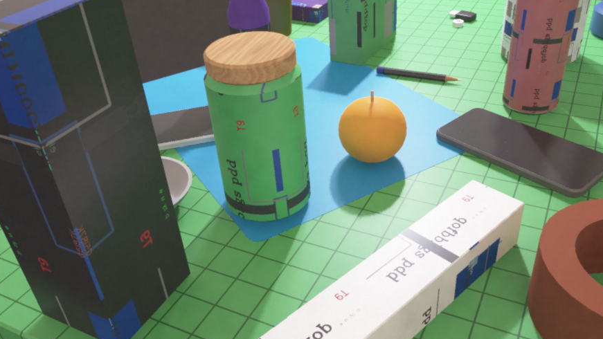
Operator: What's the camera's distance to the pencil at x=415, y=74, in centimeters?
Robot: about 63.5 centimeters
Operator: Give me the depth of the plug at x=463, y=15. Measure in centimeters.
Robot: about 77.4 centimeters
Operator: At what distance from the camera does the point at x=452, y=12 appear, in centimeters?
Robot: about 79.0 centimeters
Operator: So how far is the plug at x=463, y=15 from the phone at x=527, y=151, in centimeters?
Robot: about 35.2 centimeters
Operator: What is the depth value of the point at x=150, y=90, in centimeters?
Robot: about 66.5 centimeters
